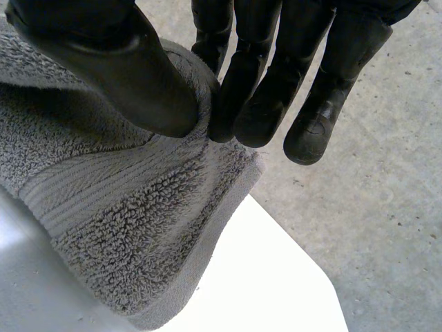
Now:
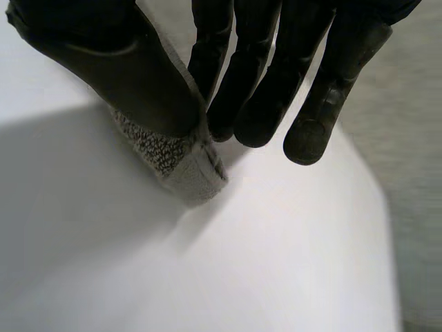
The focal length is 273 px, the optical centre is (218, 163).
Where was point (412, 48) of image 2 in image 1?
[342, 107]
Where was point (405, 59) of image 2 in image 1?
[340, 116]
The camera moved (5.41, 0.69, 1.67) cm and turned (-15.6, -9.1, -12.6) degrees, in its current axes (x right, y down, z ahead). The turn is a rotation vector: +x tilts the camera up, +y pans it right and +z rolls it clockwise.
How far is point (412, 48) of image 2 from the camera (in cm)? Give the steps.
In image 1: (342, 107)
Lens distortion: small
With the camera's turn undone = (342, 107) rotated by (15.6, 9.1, 12.6) degrees = (434, 54)
Disparity in x = 434 - 412 = 22 px
Pixels from centre = 434 - 218 = 216 px
Depth = (focal length * move right - pixels from centre * move ahead) / disparity = (273 * 5.41 - 216 * 1.67) / 22 = (1476.93 - 360.72) / 22 = 1116.21 / 22 = 50.7 cm
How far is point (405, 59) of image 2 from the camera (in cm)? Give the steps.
In image 1: (340, 116)
Lens distortion: small
With the camera's turn undone = (340, 116) rotated by (15.6, 9.1, 12.6) degrees = (427, 65)
Disparity in x = 427 - 405 = 22 px
Pixels from centre = 427 - 218 = 209 px
Depth = (focal length * move right - pixels from centre * move ahead) / disparity = (273 * 5.41 - 209 * 1.67) / 22 = (1476.93 - 349.03) / 22 = 1127.9 / 22 = 51.3 cm
